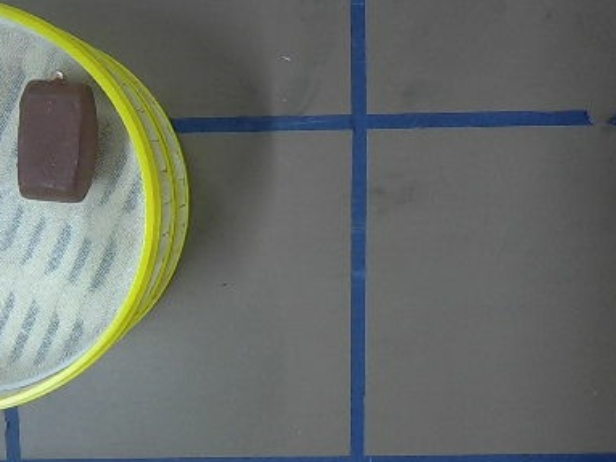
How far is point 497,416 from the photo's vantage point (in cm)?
52.7

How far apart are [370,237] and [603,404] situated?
201 millimetres

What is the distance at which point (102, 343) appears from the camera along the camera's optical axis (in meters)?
0.39

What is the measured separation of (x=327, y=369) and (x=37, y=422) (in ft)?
0.68

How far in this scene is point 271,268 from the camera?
1.668 ft

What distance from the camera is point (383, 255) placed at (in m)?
0.51

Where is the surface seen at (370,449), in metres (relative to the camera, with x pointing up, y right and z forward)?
(-0.154, 0.044, 0.527)

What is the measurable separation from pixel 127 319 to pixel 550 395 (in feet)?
1.00

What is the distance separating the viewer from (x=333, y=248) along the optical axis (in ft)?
1.67

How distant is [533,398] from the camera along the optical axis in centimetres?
52.6

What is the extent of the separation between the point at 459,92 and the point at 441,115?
0.061 feet

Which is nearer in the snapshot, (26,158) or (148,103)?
(26,158)

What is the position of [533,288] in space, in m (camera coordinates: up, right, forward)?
(-0.039, 0.153, 0.516)

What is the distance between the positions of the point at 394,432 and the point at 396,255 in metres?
0.13

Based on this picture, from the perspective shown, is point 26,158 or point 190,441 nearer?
point 26,158

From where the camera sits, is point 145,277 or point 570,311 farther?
point 570,311

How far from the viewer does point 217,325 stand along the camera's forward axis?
20.19 inches

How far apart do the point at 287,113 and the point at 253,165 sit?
0.04 metres

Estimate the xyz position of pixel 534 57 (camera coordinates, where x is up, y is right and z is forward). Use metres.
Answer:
(0.114, 0.149, 0.495)

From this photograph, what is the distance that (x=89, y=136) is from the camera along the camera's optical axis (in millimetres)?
390

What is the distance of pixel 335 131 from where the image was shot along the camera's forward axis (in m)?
0.50

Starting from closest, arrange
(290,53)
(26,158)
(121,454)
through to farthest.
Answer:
1. (26,158)
2. (290,53)
3. (121,454)

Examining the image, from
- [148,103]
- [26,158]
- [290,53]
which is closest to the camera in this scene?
[26,158]
